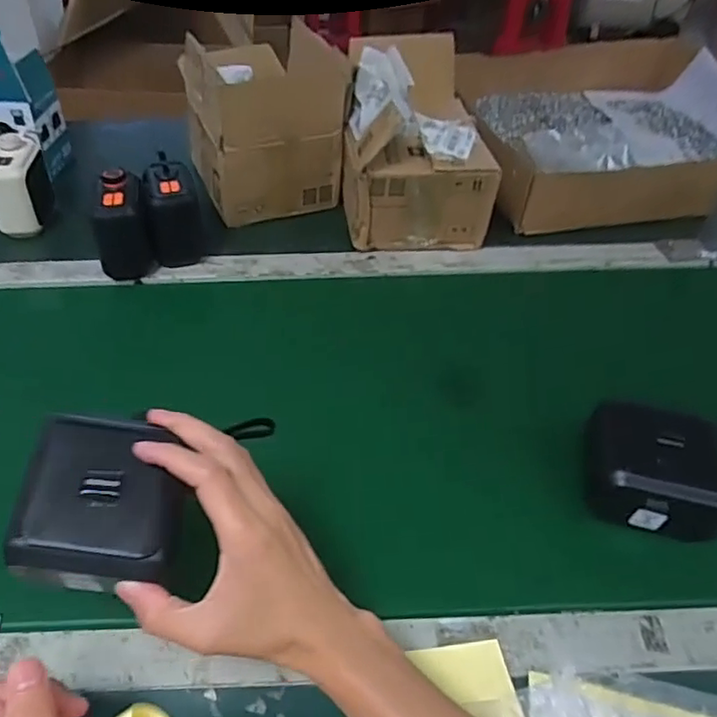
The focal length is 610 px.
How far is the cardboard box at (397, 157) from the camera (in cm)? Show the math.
Opposite edges: (421, 34), (421, 250)
Actual size ≈ 26.0 cm
Apparent size = 250 - 34 = 216 px
Distance from the camera = focal length · actual size / apparent size = 610 · 26.0 / 216 = 73.4 cm
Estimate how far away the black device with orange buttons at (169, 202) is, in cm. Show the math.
Opposite edges: (161, 151), (182, 266)
Actual size ≈ 13.6 cm
Apparent size = √((182 - 161)² + (266 - 151)²) = 117 px
Distance from the camera = focal length · actual size / apparent size = 610 · 13.6 / 117 = 70.9 cm
